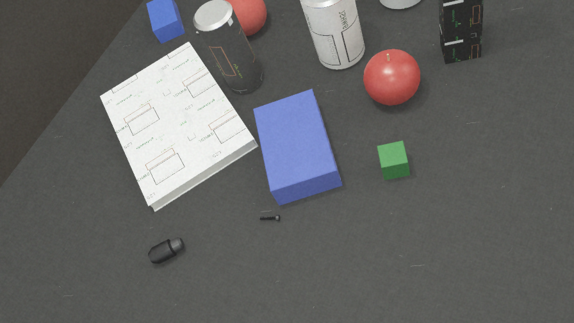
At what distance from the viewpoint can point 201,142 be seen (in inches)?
27.64

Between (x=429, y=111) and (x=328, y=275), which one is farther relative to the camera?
(x=429, y=111)

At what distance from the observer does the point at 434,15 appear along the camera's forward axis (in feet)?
2.397

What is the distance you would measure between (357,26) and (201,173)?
0.915 ft

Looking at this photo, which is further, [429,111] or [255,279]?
[429,111]

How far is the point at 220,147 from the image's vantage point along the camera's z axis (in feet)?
2.261

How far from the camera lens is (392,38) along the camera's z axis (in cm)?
73.0

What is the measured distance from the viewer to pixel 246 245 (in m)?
0.623

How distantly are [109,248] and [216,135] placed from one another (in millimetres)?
202

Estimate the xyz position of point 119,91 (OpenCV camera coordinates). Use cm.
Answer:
(-25.6, -10.7, 80.0)

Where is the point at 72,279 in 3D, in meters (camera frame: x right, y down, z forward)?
(-0.273, 0.150, 0.667)

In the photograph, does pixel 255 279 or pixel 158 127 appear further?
pixel 158 127

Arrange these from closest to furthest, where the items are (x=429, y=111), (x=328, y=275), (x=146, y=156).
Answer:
(x=328, y=275) → (x=429, y=111) → (x=146, y=156)

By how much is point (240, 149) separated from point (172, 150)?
9.8 centimetres

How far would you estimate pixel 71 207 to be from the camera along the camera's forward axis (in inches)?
28.74

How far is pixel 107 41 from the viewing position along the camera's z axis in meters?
1.181

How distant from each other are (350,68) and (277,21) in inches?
6.41

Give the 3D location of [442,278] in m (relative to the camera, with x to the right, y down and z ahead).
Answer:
(0.161, 0.121, 0.542)

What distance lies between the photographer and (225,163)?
2.266ft

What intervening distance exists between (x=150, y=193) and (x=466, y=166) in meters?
0.394

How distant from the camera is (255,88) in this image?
0.744 meters

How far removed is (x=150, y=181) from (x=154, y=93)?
154 millimetres

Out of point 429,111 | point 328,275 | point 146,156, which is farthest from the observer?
point 146,156
